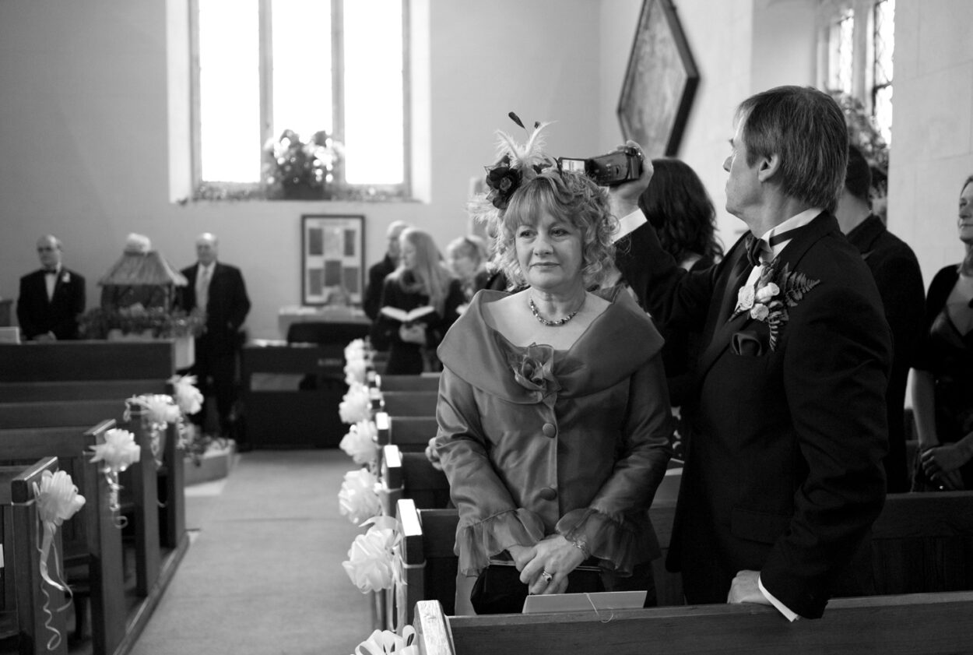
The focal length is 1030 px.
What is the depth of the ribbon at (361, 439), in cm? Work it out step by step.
Opposite edges: (363, 420), (363, 465)
Physical size ≈ 18.1 cm
Apparent size = 465 - 420 = 45 px
Distance = focal length · physical size / apparent size = 1030 · 18.1 / 45 = 414.3 cm
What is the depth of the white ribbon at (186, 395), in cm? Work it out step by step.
Opposite edges: (178, 374), (194, 414)
Physical size ≈ 22.5 cm
Apparent size = √((194 - 178)² + (414 - 374)²) = 43 px
Distance = focal length · physical size / apparent size = 1030 · 22.5 / 43 = 539.0 cm
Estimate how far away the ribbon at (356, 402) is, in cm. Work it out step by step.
Opposite edges: (355, 384), (355, 423)
Physical size ≈ 18.4 cm
Apparent size = 423 - 384 = 39 px
Distance = focal length · physical size / apparent size = 1030 · 18.4 / 39 = 485.9 cm
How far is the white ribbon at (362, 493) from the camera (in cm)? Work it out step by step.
Opposite edges: (359, 469), (359, 525)
Physical size ≈ 18.9 cm
Apparent size = 525 - 469 = 56 px
Distance = focal length · physical size / apparent size = 1030 · 18.9 / 56 = 347.6 cm
